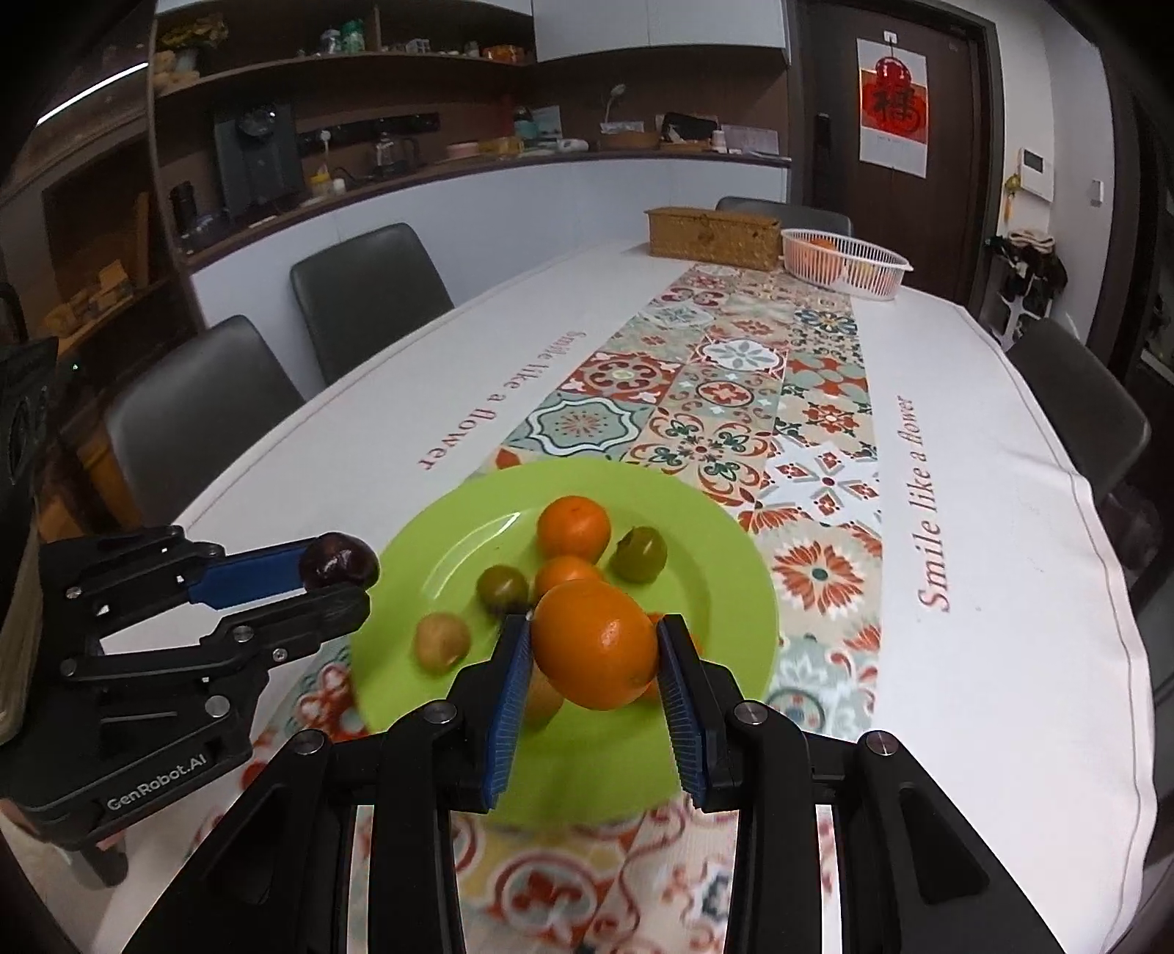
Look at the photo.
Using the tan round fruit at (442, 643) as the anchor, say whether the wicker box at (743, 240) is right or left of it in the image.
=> right
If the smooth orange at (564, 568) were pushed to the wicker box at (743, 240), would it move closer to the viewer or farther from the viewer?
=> farther
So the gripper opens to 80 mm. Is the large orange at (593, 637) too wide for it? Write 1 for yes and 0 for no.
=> 0
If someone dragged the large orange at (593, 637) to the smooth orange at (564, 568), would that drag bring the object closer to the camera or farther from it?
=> farther
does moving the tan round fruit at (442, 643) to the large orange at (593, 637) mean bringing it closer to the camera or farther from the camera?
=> closer
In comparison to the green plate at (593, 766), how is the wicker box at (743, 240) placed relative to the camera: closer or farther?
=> farther
